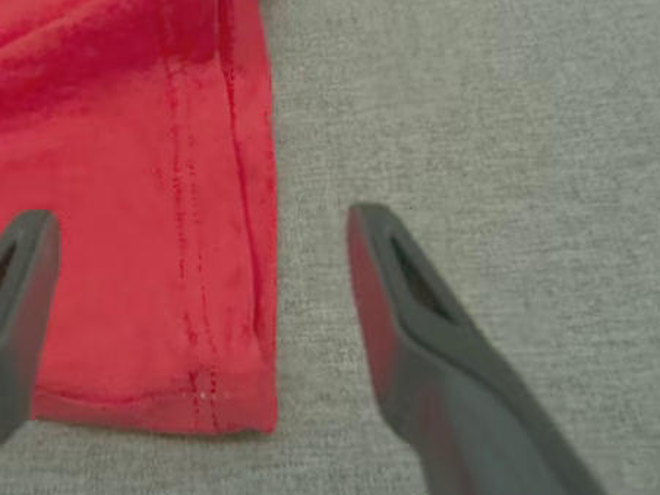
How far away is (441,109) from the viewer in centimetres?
21.8

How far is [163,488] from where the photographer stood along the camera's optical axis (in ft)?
0.517

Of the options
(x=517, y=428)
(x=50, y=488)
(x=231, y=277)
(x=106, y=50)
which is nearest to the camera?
(x=517, y=428)

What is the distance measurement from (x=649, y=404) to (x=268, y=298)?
0.271 feet

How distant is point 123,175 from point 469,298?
95mm

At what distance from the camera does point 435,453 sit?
84mm

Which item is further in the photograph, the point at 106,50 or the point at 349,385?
the point at 106,50

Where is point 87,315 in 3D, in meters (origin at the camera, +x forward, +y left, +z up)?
(0.170, 0.058, -0.017)

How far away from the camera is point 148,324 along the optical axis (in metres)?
0.168

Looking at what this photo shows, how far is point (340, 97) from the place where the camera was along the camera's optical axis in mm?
221

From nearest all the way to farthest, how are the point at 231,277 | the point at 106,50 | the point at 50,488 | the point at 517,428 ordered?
1. the point at 517,428
2. the point at 50,488
3. the point at 231,277
4. the point at 106,50

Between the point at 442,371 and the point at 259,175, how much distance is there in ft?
0.397

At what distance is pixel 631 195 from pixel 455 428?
13.9 cm

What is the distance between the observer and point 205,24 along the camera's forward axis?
8.35 inches

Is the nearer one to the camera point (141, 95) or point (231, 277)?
point (231, 277)

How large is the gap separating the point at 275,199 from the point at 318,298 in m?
0.032

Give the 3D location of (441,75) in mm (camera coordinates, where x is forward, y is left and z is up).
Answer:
(226, -33, 52)

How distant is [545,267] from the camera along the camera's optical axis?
188 mm

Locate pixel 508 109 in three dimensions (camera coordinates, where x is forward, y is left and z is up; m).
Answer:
(0.218, -0.050, 0.040)

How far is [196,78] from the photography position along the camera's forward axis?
211 millimetres

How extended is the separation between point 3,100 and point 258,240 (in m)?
0.090

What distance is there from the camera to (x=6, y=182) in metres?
0.192

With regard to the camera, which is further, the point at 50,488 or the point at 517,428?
the point at 50,488
